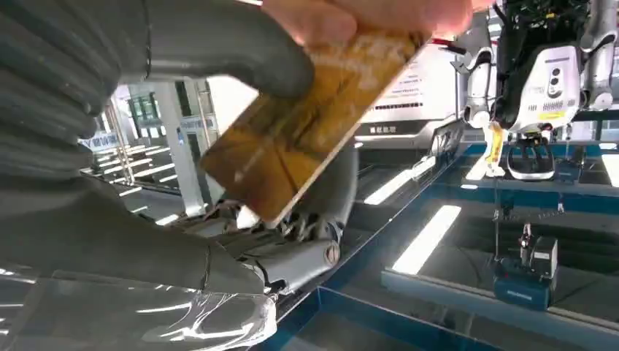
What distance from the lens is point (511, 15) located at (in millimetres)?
1471

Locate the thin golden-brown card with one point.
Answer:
(306, 123)

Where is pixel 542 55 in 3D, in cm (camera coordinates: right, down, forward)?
(104.7, -54.8, 140.8)

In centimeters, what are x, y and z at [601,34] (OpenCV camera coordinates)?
(135.3, -66.7, 146.0)

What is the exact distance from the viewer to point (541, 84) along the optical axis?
56.58 inches

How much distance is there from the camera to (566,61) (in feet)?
4.588

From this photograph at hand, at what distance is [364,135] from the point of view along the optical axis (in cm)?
766.4

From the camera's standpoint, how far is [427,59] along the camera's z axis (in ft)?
20.691

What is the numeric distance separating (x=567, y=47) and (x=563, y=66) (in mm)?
77

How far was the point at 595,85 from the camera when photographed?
1.518 m

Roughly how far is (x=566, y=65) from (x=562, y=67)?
0.054ft

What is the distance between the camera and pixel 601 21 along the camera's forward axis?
1449 millimetres

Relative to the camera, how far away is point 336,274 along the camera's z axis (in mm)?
2443

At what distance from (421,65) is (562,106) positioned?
5.443 metres
